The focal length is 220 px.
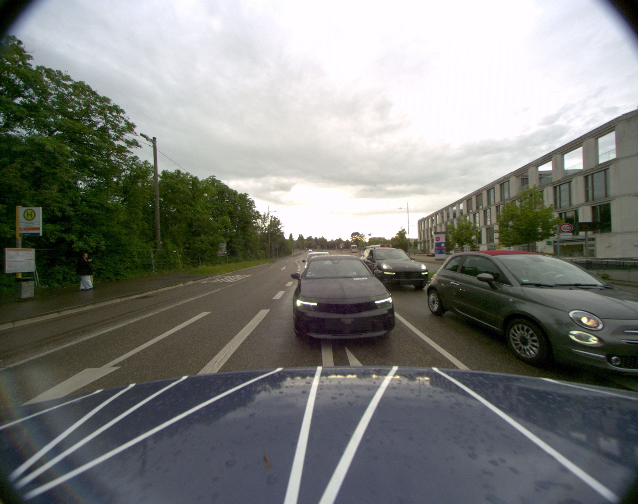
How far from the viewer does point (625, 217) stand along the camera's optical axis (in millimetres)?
23616

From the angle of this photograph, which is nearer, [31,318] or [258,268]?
[31,318]

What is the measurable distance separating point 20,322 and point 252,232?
34604 millimetres

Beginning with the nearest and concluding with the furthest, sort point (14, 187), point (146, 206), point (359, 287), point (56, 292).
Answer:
point (359, 287) < point (14, 187) < point (56, 292) < point (146, 206)

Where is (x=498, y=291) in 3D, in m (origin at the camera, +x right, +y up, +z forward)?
(2.68, -0.55, 3.38)

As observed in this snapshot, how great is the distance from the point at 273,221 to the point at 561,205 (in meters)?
53.4

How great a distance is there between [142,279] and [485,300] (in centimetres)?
1864

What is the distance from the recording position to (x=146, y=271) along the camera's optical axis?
17190 mm

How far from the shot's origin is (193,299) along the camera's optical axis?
9.24m

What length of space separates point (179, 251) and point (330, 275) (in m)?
19.7

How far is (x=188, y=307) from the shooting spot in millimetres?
7673

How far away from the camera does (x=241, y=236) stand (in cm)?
3544

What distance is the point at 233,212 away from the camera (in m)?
36.0

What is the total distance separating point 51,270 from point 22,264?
4.76m

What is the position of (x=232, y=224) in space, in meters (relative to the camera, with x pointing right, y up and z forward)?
(-14.19, 4.86, 36.37)

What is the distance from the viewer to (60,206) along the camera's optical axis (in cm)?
989

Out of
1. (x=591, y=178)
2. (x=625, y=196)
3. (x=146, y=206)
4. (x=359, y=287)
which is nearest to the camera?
(x=359, y=287)

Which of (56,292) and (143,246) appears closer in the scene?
(56,292)

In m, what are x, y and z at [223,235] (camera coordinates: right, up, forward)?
(-13.94, 2.75, 32.18)

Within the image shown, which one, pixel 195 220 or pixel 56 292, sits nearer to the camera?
pixel 56 292

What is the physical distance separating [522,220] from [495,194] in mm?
34414

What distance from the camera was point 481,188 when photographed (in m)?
49.6

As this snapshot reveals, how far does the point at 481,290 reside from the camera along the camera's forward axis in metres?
3.57
